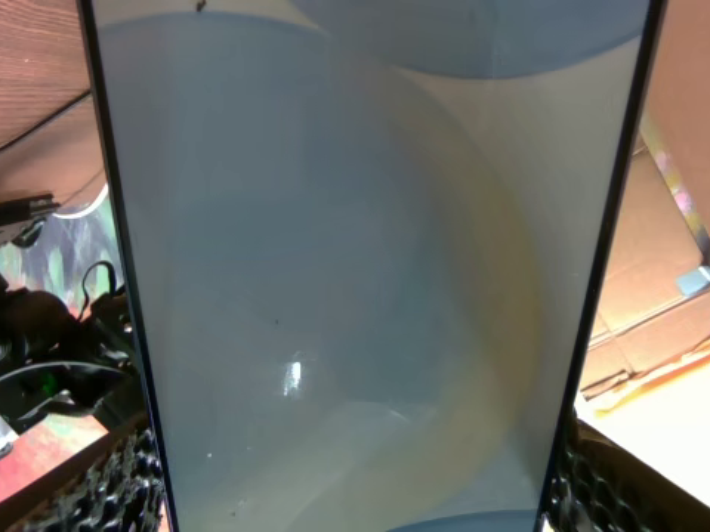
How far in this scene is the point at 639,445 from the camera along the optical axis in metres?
0.992

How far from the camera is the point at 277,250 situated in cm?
7.3

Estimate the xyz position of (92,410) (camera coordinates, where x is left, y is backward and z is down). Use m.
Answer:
(0.258, -0.475, 0.142)

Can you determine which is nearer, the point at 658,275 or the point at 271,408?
the point at 271,408

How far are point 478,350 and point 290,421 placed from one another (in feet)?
0.113

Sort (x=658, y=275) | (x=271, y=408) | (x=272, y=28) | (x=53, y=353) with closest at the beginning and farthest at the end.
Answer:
(x=272, y=28) → (x=271, y=408) → (x=53, y=353) → (x=658, y=275)

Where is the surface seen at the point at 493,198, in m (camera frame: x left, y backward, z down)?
(-0.021, -0.071, -0.010)

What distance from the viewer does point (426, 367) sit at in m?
0.080

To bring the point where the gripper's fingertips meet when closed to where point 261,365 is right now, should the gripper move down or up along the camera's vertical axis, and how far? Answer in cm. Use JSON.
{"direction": "up", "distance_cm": 1.7}

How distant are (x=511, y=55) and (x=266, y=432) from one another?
0.233ft

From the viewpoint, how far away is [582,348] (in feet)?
0.261

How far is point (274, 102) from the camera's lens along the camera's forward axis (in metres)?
0.065

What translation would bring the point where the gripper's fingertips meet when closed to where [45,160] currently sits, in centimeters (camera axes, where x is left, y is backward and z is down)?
(32.1, -40.4, -14.3)

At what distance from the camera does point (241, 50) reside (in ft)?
0.204

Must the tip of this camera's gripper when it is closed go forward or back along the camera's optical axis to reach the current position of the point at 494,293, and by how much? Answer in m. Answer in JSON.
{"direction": "back", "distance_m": 0.019}

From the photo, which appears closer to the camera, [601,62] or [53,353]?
[601,62]

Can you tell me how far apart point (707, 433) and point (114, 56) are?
1.231m

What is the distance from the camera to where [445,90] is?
0.214ft

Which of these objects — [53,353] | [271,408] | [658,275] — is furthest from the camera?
[658,275]

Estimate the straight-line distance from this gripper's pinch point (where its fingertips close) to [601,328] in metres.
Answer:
0.977

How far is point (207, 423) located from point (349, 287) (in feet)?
0.116

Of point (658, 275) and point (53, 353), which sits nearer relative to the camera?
point (53, 353)

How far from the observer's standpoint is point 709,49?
1.776 feet

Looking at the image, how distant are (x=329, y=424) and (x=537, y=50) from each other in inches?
2.63

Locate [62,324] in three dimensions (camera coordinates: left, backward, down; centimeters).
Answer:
(29.2, -48.4, 5.9)

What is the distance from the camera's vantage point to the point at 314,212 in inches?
2.77

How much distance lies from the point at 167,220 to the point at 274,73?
26 millimetres
